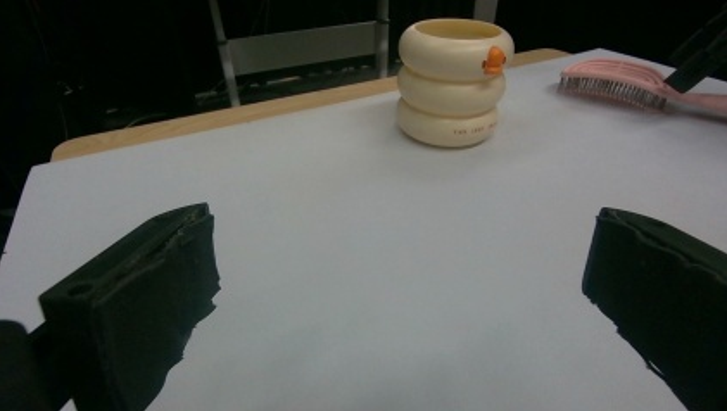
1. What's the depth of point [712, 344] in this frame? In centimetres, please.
6.3 cm.
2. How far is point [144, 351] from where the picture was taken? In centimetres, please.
6.4 cm.
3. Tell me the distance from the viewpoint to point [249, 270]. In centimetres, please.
24.2 cm.
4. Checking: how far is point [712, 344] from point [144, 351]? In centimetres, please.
9.7 cm.
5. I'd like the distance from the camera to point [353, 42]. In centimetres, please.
174.2 cm.
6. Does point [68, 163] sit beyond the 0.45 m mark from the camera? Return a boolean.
False
